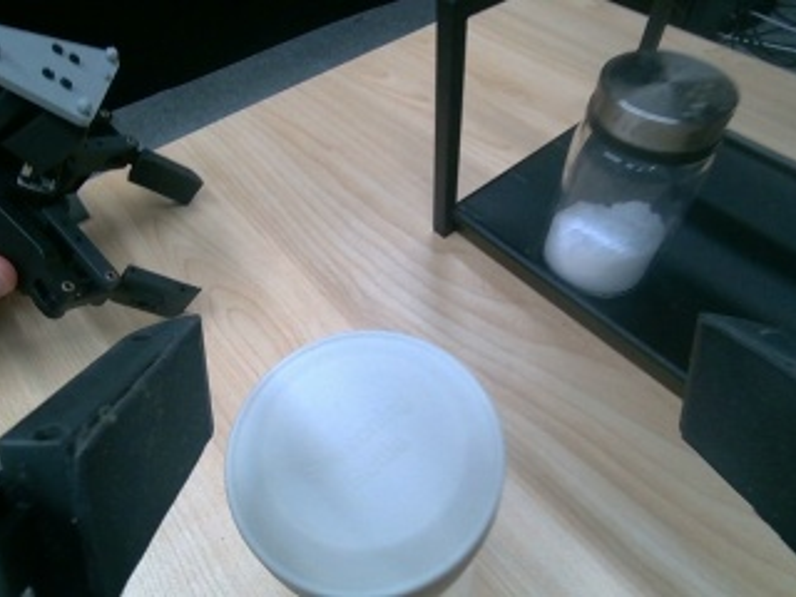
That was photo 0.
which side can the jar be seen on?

right

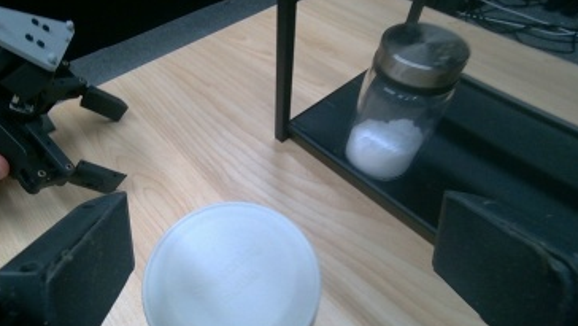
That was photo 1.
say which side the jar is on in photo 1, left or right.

right

